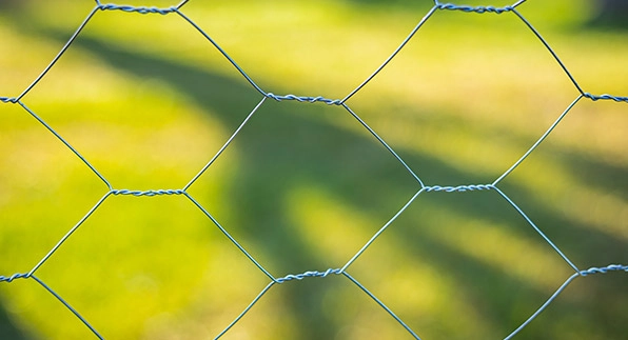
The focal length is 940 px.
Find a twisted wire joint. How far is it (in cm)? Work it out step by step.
Position in the image: (136, 8)
Opposite edges: (98, 6), (175, 11)
Span in pixels = √((175 − 98)² + (11 − 6)²) = 77 px
Physical span ≈ 2.1 cm
Depth = focal length × physical span / span in pixels = 940 × 2.1 / 77 = 25.6 cm
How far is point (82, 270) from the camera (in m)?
0.37
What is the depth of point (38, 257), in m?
0.37
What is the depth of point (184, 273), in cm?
36.8
